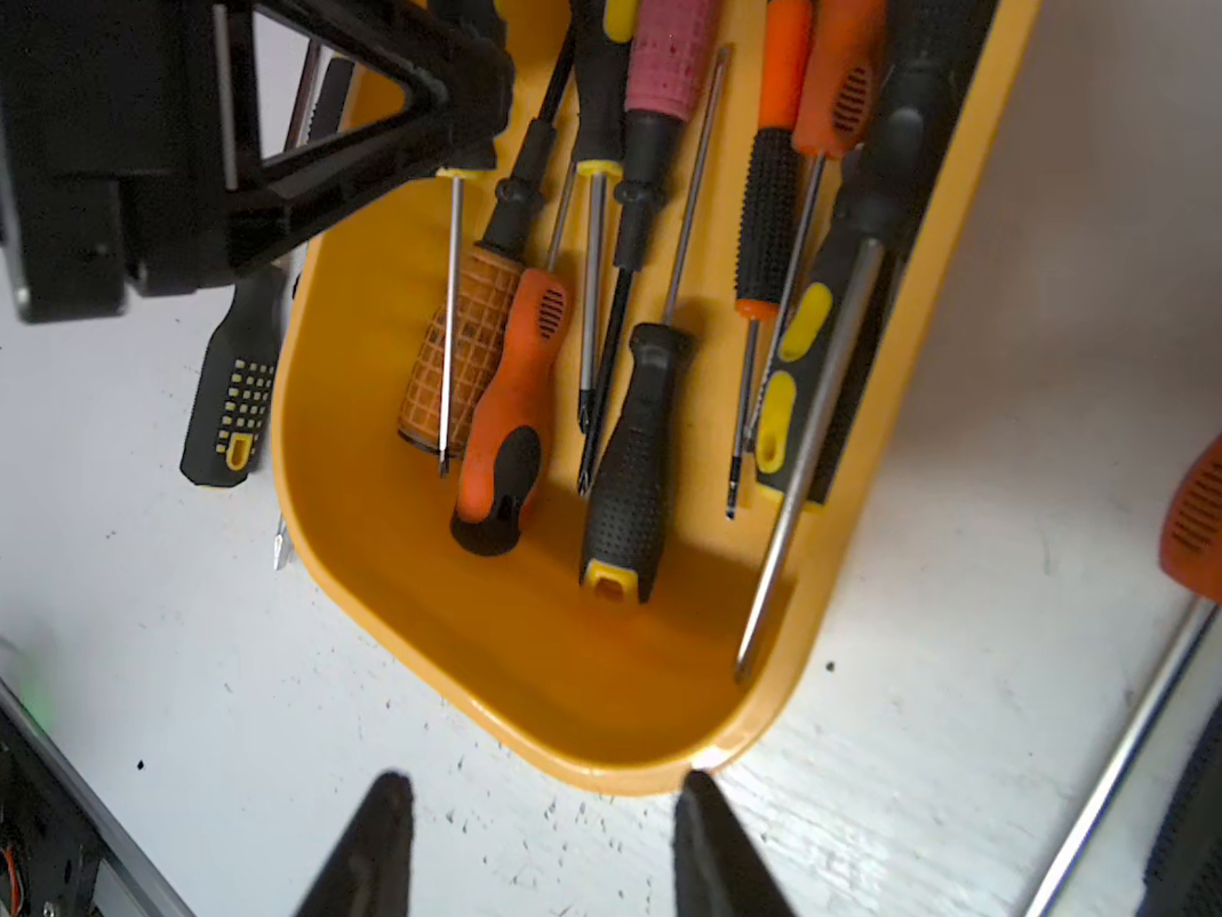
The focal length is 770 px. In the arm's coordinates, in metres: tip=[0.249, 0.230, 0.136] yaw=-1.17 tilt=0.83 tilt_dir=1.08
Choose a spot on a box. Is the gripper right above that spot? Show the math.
Box: at (570, 735)
Where the gripper would land: (720, 703)
Offset right in the image ≈ -0.038 m
Offset up in the image ≈ -0.013 m
Image right, in the arm's axes = (cos(yaw), sin(yaw)) = (cos(-1.17), sin(-1.17)) = (0.390, -0.921)
Image up, in the arm's axes = (-sin(yaw), cos(yaw)) = (0.921, 0.390)
Move = offset right × image right + offset up × image up = -0.038 × (0.390, -0.921) + (-0.013) × (0.921, 0.390) = (-0.027, 0.030) m
Goal = tip + move = (0.249, 0.230) + (-0.027, 0.030) = (0.222, 0.260) m
Length of the move = √((-0.027)² + 0.030²) = 0.040 m
Lined up (within 0.02 m)? 0.040 ≥ 0.02, so no
